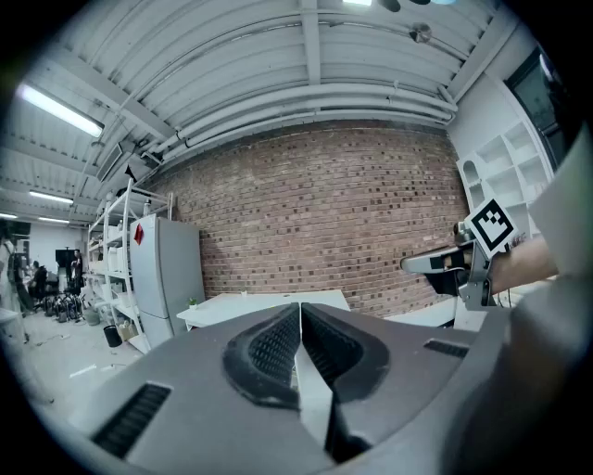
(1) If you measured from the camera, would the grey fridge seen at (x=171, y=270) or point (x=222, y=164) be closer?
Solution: grey fridge seen at (x=171, y=270)
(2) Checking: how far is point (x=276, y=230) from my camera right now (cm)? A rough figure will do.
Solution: 130
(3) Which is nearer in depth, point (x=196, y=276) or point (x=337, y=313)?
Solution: point (x=337, y=313)
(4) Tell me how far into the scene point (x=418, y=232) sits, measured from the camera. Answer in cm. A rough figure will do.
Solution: 114
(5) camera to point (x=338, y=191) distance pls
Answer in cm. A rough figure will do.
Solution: 125
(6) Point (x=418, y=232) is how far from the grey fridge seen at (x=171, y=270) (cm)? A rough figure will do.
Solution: 231
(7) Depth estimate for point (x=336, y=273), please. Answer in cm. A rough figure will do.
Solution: 122
